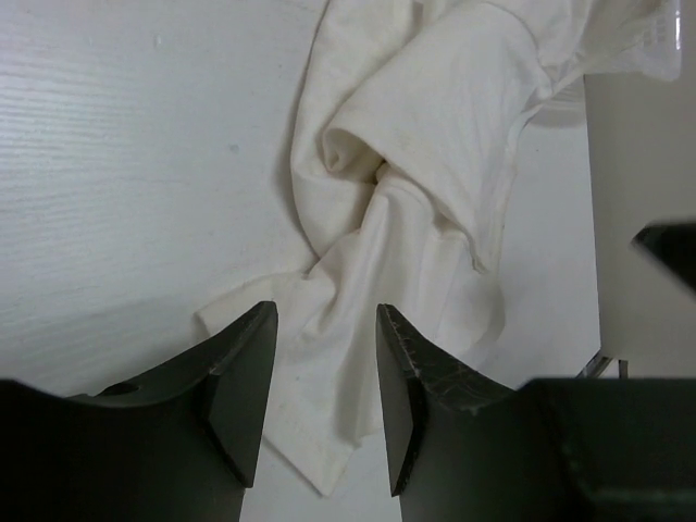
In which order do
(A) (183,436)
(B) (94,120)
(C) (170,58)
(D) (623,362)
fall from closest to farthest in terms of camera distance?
(A) (183,436) < (B) (94,120) < (C) (170,58) < (D) (623,362)

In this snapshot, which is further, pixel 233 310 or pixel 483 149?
pixel 483 149

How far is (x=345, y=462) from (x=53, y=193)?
21.2cm

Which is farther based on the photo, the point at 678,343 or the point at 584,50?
the point at 678,343

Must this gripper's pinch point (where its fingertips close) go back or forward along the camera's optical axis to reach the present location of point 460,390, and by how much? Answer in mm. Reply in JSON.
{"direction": "back", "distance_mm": 76}

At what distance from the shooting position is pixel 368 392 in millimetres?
272

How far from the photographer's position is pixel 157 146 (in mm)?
183

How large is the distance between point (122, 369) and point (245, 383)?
100 mm

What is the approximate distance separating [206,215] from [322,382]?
0.117 m

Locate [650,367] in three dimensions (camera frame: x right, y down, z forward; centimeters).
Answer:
(48.8, 16.0, 66.3)

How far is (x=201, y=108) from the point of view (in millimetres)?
197

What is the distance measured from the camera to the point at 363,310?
0.835 feet

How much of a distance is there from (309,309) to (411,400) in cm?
17.4

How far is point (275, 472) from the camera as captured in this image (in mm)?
227

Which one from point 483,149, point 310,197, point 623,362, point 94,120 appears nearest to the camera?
point 94,120

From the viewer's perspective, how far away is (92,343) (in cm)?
16.6

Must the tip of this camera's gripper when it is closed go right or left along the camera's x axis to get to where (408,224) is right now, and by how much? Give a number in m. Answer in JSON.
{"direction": "right", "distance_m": 0.045}

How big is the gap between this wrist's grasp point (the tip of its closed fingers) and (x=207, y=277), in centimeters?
7.6

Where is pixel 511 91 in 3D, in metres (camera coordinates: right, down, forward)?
(0.129, -0.130, 0.317)

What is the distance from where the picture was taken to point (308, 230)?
0.239m

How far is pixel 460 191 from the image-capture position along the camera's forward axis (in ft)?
0.862

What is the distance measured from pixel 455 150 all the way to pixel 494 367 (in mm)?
228

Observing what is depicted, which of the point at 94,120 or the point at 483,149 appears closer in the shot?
the point at 94,120

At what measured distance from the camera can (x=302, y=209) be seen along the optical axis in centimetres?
23.5

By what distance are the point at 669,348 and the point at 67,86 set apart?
0.791 metres

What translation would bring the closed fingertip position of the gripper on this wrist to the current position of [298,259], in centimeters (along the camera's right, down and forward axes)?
(-1.8, -2.0, 8.8)

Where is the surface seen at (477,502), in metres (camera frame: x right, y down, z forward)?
(0.015, 0.026, 0.046)
